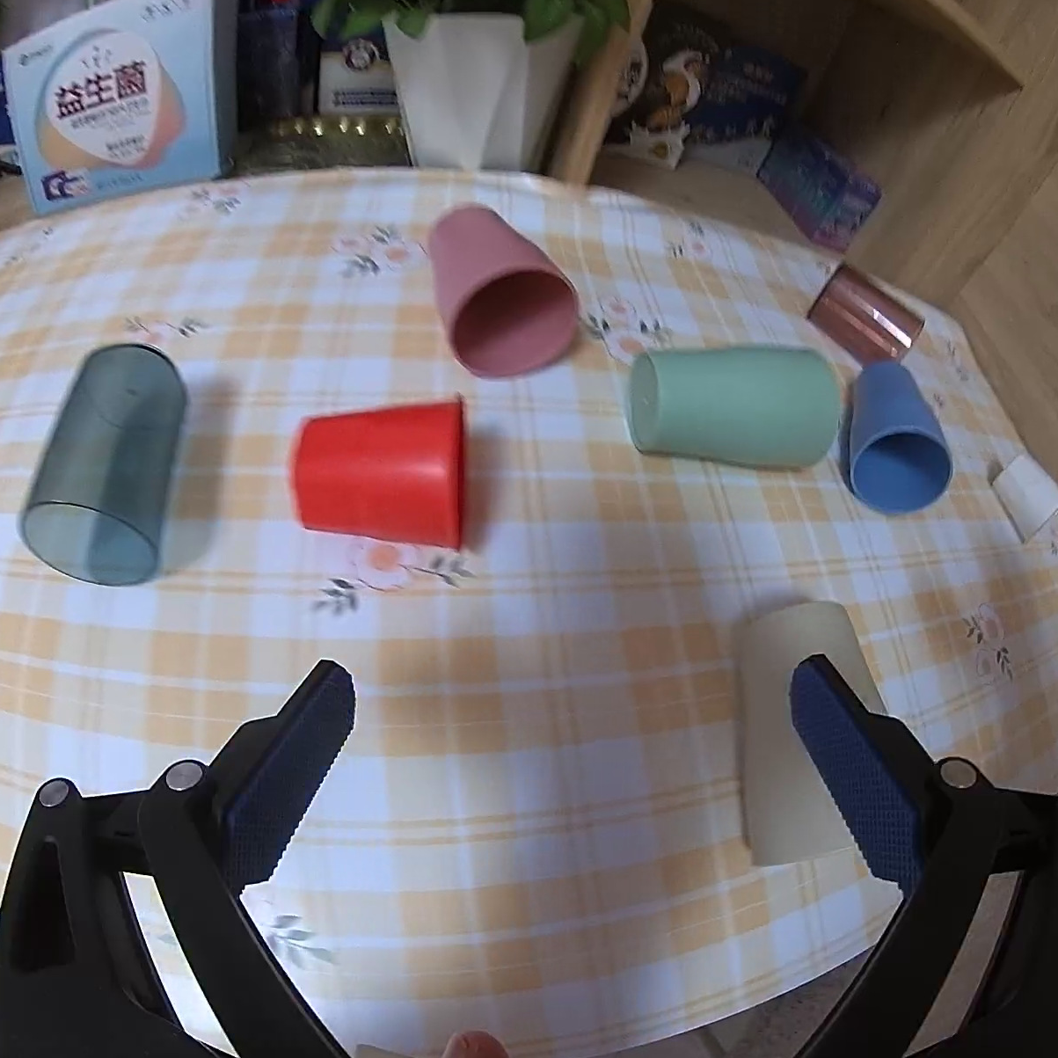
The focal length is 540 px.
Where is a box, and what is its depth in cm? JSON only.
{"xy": [814, 181], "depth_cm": 56.9}
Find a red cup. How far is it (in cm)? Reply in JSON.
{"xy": [384, 475], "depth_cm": 18.7}
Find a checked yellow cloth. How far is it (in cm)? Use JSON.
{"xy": [521, 852], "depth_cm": 17.7}
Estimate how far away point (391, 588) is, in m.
0.220
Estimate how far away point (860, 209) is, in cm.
55.0
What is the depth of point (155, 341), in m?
0.248
